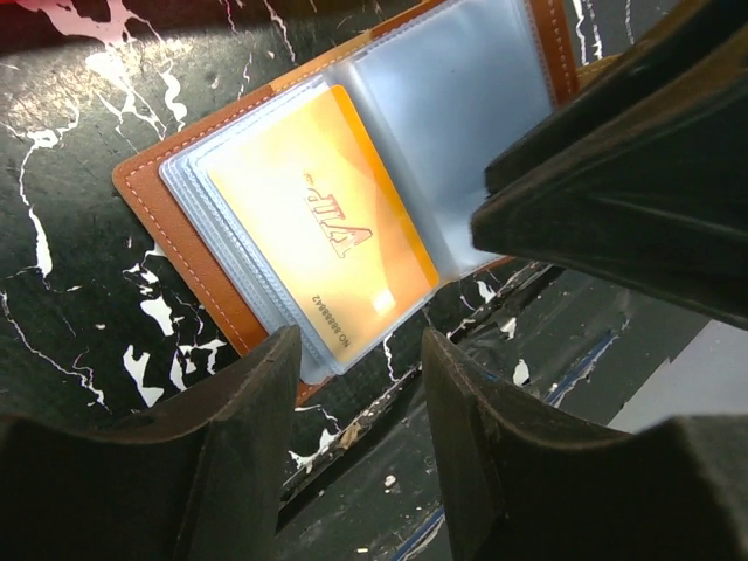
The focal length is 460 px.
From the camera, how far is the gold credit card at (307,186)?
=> 6.0 inches
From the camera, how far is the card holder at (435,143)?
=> 6.5 inches
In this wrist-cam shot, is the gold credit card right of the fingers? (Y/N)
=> N
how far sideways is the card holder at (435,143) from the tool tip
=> 1.1 inches to the right
